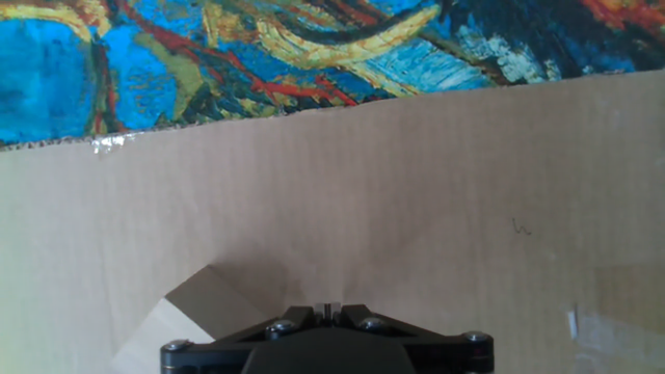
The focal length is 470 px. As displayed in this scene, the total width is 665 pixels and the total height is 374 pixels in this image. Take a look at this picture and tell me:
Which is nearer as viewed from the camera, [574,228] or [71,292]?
[574,228]

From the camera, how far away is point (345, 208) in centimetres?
27.3

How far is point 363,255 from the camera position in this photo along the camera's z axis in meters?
0.274

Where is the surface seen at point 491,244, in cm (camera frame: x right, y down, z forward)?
(8.9, 3.5, 26.9)

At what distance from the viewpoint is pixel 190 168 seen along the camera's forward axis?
10.97 inches

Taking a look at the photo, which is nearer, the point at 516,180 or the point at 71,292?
the point at 516,180

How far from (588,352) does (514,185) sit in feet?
0.346

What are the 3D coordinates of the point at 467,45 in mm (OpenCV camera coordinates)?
(74, -78, 267)

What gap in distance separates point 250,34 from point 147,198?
0.378ft

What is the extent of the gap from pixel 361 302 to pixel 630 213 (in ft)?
0.524

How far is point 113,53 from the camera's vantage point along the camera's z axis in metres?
0.280

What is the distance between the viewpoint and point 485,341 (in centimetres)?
11.8

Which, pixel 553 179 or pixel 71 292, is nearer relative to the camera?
pixel 553 179

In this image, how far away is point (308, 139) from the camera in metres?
0.273

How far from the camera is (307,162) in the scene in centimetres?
27.4

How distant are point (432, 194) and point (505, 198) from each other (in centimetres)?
4.1

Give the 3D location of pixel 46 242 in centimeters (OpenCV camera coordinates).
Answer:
(-17.6, 3.6, 28.7)

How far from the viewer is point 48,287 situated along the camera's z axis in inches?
11.36

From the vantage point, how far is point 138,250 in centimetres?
28.3

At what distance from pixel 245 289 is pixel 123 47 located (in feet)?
0.528

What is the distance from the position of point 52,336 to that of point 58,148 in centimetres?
11.6
